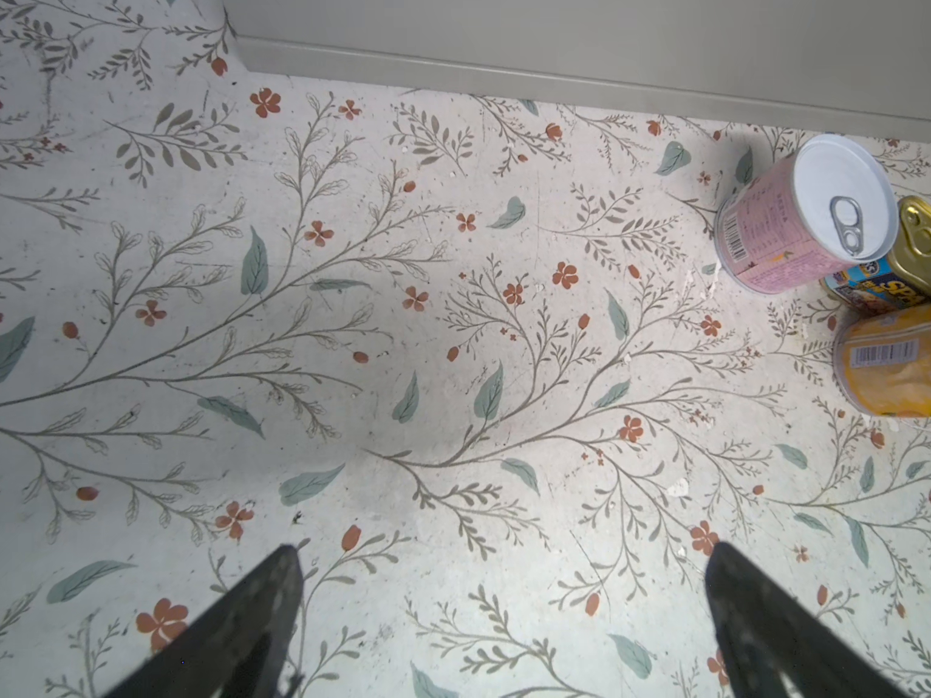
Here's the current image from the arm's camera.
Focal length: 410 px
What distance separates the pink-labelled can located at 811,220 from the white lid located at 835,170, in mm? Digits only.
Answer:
40
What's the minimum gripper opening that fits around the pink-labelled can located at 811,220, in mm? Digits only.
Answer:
68
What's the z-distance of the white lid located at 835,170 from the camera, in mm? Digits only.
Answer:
239
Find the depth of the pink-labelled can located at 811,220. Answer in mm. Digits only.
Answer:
227
